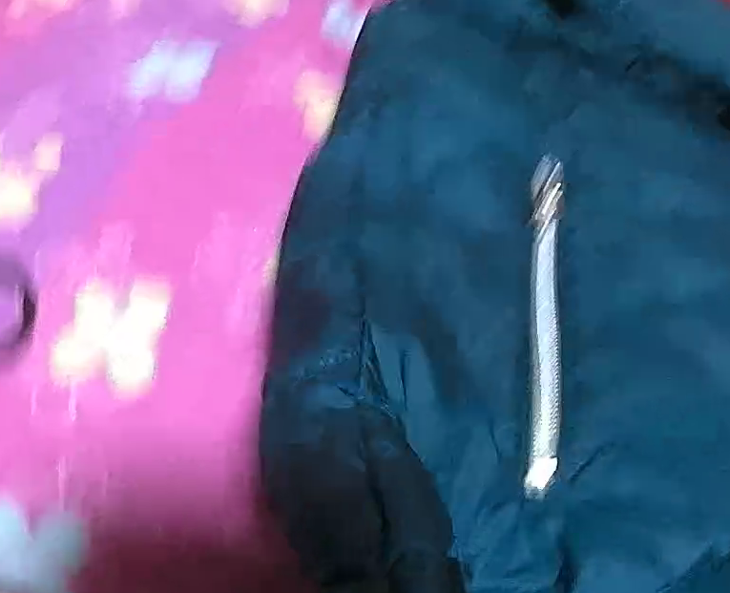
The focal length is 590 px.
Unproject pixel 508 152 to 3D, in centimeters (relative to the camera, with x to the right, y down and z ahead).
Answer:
(6.0, -6.4, 24.5)

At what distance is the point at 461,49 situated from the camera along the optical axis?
10.92 inches

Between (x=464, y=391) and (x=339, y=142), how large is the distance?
10.3 centimetres

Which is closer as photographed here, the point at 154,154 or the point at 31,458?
the point at 31,458

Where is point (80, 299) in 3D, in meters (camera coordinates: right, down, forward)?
(-0.095, -0.003, 0.181)

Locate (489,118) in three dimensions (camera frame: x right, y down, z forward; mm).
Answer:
(53, -81, 251)

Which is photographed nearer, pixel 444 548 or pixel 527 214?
pixel 444 548

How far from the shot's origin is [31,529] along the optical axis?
0.14m

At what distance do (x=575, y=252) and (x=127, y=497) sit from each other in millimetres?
179

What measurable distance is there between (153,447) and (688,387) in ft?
0.59

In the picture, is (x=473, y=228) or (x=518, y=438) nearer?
(x=518, y=438)

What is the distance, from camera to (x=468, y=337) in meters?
0.17

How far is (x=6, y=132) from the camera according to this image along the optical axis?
0.714 feet

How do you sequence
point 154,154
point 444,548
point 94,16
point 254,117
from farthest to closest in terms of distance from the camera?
1. point 94,16
2. point 254,117
3. point 154,154
4. point 444,548

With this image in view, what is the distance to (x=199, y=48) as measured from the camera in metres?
0.27

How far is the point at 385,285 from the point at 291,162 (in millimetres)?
92

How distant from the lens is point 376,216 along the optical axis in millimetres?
190

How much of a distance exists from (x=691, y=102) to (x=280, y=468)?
1.119 ft

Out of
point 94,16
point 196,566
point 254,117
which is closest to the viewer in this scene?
point 196,566

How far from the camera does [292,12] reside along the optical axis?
0.31 metres

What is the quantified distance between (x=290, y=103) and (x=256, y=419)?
15.2cm

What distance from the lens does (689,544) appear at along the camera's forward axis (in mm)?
151

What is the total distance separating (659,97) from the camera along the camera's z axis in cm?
32.4
